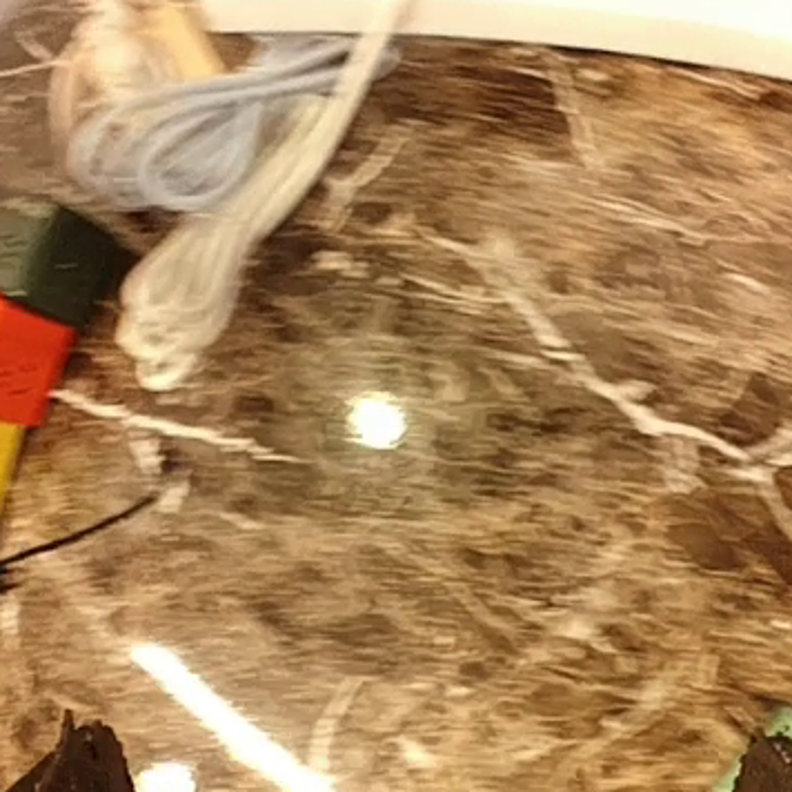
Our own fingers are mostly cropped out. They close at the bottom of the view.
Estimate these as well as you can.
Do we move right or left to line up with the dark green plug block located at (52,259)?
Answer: Left
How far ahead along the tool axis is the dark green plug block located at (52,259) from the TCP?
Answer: About 28.8 cm
